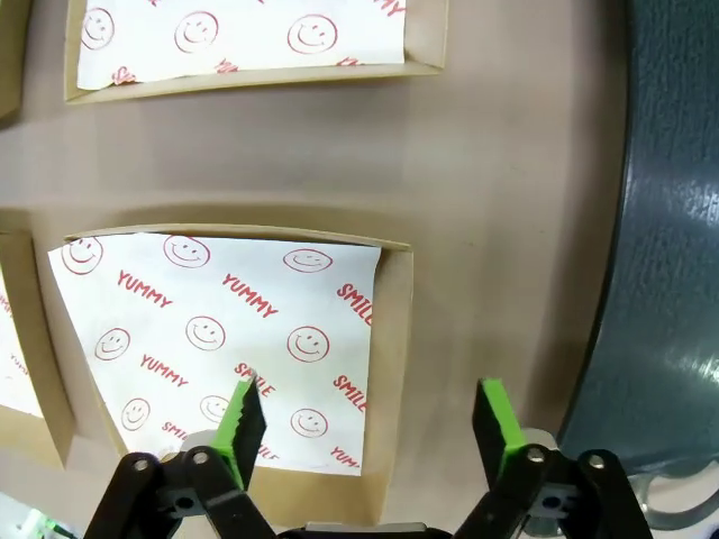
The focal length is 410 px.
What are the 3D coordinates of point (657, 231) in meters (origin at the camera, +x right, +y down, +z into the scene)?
(0.129, -0.020, 0.144)

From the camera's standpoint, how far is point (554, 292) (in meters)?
0.162

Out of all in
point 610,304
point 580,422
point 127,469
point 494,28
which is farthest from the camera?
point 580,422

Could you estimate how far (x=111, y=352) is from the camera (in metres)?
0.148

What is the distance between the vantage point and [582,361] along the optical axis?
0.570 feet

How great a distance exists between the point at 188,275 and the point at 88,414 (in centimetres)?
13.5

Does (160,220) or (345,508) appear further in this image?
(345,508)

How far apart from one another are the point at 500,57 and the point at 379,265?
94 mm

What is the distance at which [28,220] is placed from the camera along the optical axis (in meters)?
0.156

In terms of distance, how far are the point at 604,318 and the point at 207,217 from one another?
0.175 m

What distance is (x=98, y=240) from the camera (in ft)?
0.423

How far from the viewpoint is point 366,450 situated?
191mm

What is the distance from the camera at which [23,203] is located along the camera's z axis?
153 mm

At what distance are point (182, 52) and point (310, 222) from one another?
84mm

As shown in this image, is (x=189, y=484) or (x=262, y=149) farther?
(x=262, y=149)

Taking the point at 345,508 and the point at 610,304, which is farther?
the point at 345,508

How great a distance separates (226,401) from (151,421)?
4.3 cm

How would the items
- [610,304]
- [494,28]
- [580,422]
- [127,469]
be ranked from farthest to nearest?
[580,422]
[610,304]
[494,28]
[127,469]

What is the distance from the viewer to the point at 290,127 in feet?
0.469

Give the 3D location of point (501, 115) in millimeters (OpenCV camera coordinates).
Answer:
(53, -61, 139)

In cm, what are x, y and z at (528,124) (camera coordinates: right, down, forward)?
(6.4, -5.9, 13.9)

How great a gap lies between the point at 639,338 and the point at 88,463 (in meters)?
0.336

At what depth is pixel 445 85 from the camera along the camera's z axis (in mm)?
136
